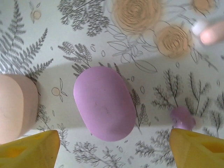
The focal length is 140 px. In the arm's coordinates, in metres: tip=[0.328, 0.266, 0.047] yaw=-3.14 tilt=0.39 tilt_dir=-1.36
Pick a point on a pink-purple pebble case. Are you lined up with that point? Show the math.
Pink-purple pebble case: pixel (104, 103)
Where the gripper would land: (115, 131)
Offset right in the image ~ -0.007 m
Offset up in the image ~ 0.022 m
Image right, in the arm's axes = (cos(yaw), sin(yaw)) = (cos(-3.14), sin(-3.14)) = (-1.000, -0.002)
Image up, in the arm's axes = (-sin(yaw), cos(yaw)) = (0.002, -1.000)
Move = offset right * image right + offset up * image up = -0.007 * (-1.000, -0.002) + 0.022 * (0.002, -1.000) = (0.007, -0.022) m
Target = tip + move = (0.328, 0.266) + (0.007, -0.022) = (0.335, 0.244) m
Length of the move = sqrt(0.007**2 + (-0.022)**2) = 0.023 m
Lined up (within 0.02 m)? 0.023 >= 0.02, so no
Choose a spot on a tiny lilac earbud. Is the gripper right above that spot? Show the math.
Tiny lilac earbud: pixel (182, 117)
Where the gripper would land: (115, 131)
Offset right in the image ~ 0.053 m
Offset up in the image ~ 0.008 m
Image right, in the arm's axes = (cos(yaw), sin(yaw)) = (cos(-3.14), sin(-3.14)) = (-1.000, -0.002)
Image up, in the arm's axes = (-sin(yaw), cos(yaw)) = (0.002, -1.000)
Move = offset right * image right + offset up * image up = 0.053 * (-1.000, -0.002) + 0.008 * (0.002, -1.000) = (-0.053, -0.008) m
Target = tip + move = (0.328, 0.266) + (-0.053, -0.008) = (0.275, 0.258) m
Length of the move = sqrt((-0.053)**2 + (-0.008)**2) = 0.054 m
Lined up (within 0.02 m)? 0.054 >= 0.02, so no
